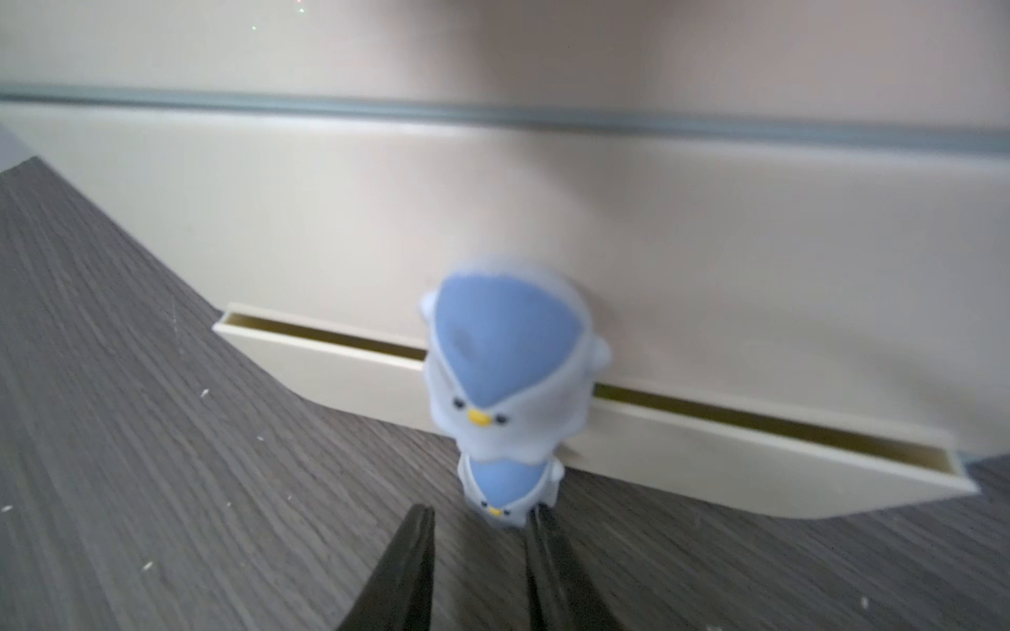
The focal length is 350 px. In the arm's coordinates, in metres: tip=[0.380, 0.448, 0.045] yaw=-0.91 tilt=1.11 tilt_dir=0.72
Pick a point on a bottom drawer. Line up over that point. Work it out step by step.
Bottom drawer: pixel (780, 467)
Going straight down, the gripper lands at: (491, 519)
Offset right in the image ~ 0.066 m
Offset up in the image ~ 0.005 m
Image right, in the arm's axes = (cos(yaw), sin(yaw)) = (cos(-0.91), sin(-0.91)) = (0.614, -0.790)
Image up, in the arm's axes = (-sin(yaw), cos(yaw)) = (0.790, 0.614)
Move = offset right * image right + offset up * image up = 0.066 * (0.614, -0.790) + 0.005 * (0.790, 0.614) = (0.044, -0.049) m
New position = tip + move = (0.380, 0.448) + (0.044, -0.049) = (0.424, 0.399) m
Length of the move = sqrt(0.044**2 + (-0.049)**2) = 0.066 m
Lined up before moving (within 0.02 m)? 0.066 >= 0.02, so no
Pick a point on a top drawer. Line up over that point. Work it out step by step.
Top drawer: pixel (860, 60)
Going straight down, the gripper lands at: (491, 519)
Offset right in the image ~ 0.044 m
Offset up in the image ~ 0.021 m
Image right, in the arm's axes = (cos(yaw), sin(yaw)) = (cos(-0.91), sin(-0.91)) = (0.614, -0.790)
Image up, in the arm's axes = (-sin(yaw), cos(yaw)) = (0.790, 0.614)
Move = offset right * image right + offset up * image up = 0.044 * (0.614, -0.790) + 0.021 * (0.790, 0.614) = (0.044, -0.022) m
New position = tip + move = (0.380, 0.448) + (0.044, -0.022) = (0.424, 0.426) m
Length of the move = sqrt(0.044**2 + (-0.022)**2) = 0.049 m
Lined up before moving (within 0.02 m)? 0.049 >= 0.02, so no
